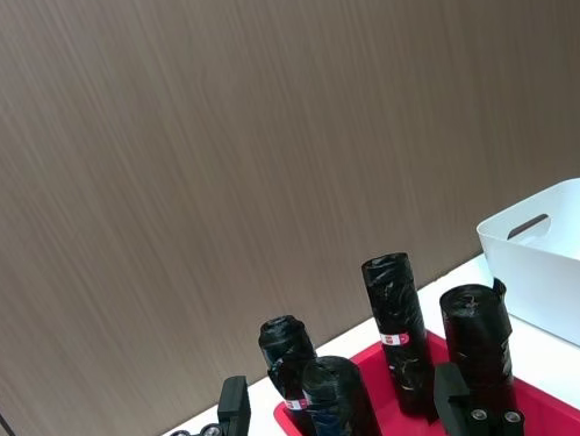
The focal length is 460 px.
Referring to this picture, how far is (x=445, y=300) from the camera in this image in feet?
1.08

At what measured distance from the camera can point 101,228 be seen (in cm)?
49.9

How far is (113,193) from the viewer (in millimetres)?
499

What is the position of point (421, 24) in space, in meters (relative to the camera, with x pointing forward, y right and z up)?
(0.609, 0.176, 0.259)

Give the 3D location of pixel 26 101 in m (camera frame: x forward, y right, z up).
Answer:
(0.460, -0.253, 0.111)

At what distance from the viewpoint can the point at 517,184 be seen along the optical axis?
72.5cm

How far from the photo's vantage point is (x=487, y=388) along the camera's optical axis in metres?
0.33

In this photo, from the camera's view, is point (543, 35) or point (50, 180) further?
point (543, 35)

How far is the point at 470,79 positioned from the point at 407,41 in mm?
120

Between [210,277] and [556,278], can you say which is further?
[210,277]

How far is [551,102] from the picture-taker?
72.5 centimetres

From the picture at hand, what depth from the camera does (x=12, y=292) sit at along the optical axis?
1.557 feet

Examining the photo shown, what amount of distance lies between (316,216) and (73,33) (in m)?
0.33

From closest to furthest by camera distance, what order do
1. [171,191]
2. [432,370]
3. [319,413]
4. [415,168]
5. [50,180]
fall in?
[319,413] → [432,370] → [50,180] → [171,191] → [415,168]

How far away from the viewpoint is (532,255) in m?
0.46

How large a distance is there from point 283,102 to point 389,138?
0.524 ft

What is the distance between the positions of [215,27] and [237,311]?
0.33m

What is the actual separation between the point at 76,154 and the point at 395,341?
36.9 centimetres

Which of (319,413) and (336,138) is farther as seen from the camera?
(336,138)

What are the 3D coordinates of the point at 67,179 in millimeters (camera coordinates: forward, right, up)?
(482, -225, 39)

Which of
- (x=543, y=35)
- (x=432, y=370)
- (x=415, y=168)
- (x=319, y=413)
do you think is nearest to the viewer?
(x=319, y=413)

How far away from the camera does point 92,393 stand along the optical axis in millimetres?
516

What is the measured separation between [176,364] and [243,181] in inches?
9.12
